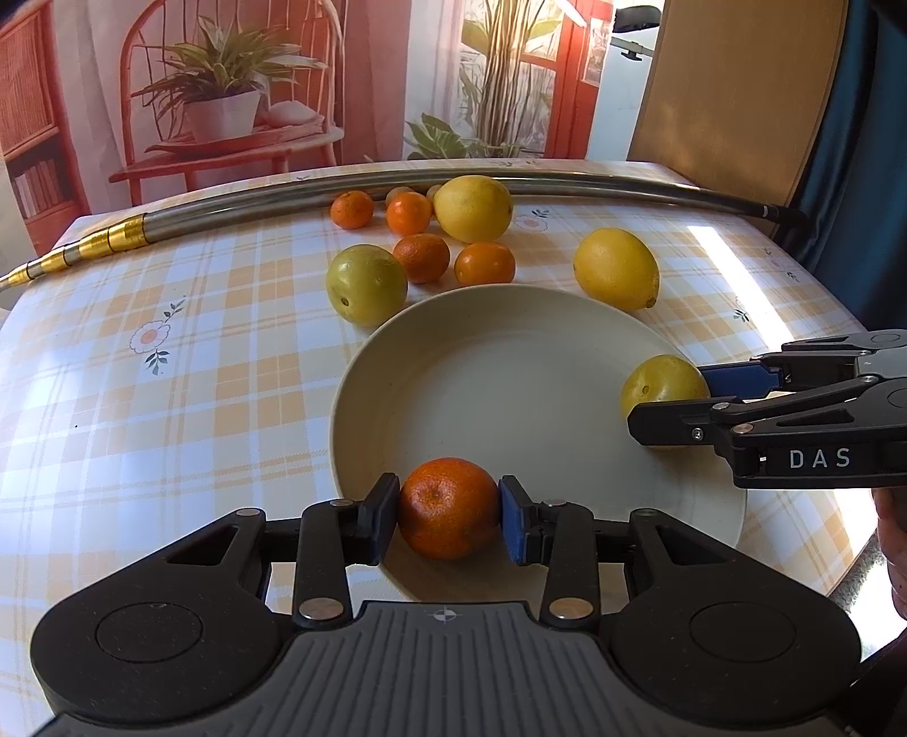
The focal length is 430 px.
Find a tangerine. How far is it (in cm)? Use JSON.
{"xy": [448, 510], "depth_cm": 12.7}
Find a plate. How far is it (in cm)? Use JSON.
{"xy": [505, 377], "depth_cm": 22.3}
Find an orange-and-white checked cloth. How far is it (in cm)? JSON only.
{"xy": [168, 380], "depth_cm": 20.7}
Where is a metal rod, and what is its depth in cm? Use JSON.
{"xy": [221, 211], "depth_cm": 31.0}
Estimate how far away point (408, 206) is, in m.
0.30
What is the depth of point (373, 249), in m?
0.23
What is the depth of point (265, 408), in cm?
20.2
